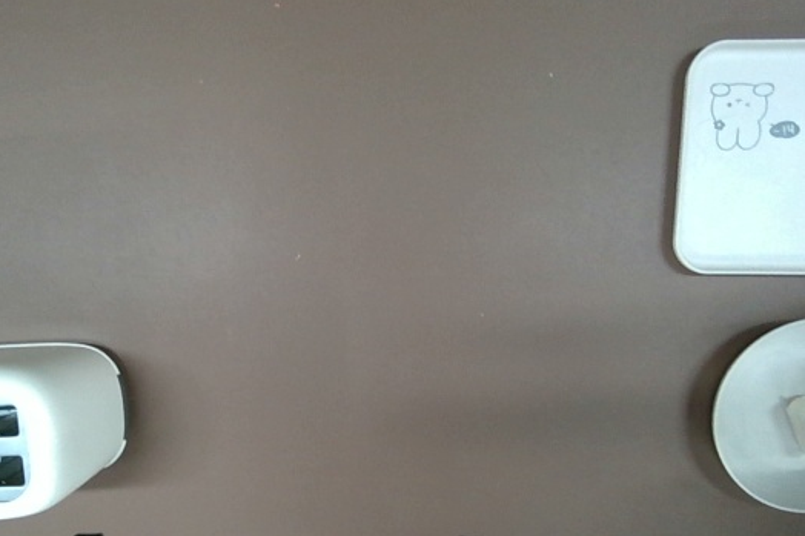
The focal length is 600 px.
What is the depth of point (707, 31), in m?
0.569
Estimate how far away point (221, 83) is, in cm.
58.7
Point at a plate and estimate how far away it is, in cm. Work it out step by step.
Location: (741, 157)
Edge pixels: (739, 40), (739, 272)
Apparent span = 272 - 40 = 232 px
Physical span ≈ 22.0 cm
Distance from the camera = focal length × physical span / apparent span = 600 × 22.0 / 232 = 56.9 cm
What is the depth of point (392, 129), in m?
0.588
